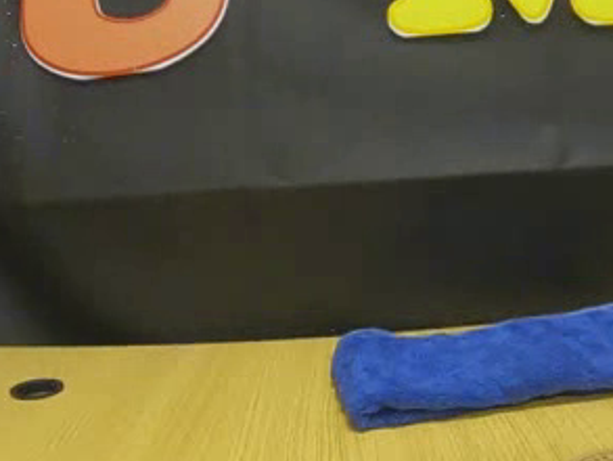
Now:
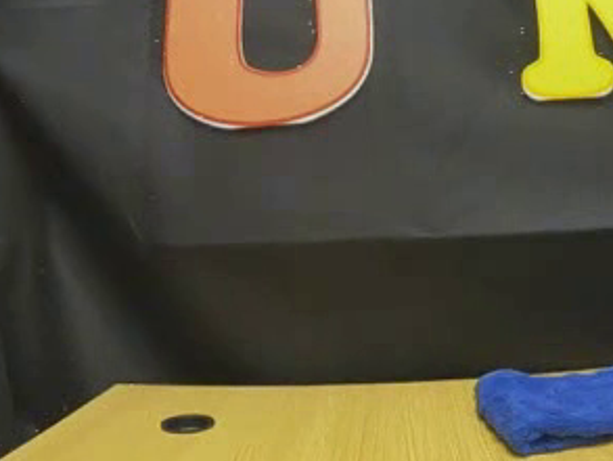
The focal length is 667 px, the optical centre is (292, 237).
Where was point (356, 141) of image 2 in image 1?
[213, 87]
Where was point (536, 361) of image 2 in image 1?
[405, 319]
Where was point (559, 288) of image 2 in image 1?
[429, 239]
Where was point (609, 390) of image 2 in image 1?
[471, 352]
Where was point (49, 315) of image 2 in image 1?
out of view
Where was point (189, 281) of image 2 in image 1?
[50, 241]
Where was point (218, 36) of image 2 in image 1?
out of view
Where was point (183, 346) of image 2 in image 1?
[54, 306]
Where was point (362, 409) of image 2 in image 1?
[215, 371]
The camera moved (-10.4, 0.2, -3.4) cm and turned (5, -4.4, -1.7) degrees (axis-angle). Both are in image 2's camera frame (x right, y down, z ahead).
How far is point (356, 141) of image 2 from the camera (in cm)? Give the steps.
In image 1: (213, 87)
Lens distortion: too large to triangulate
Depth ≈ 76.8 cm
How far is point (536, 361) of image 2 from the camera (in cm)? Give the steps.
In image 1: (405, 319)
Lens distortion: too large to triangulate
Depth ≈ 72.0 cm
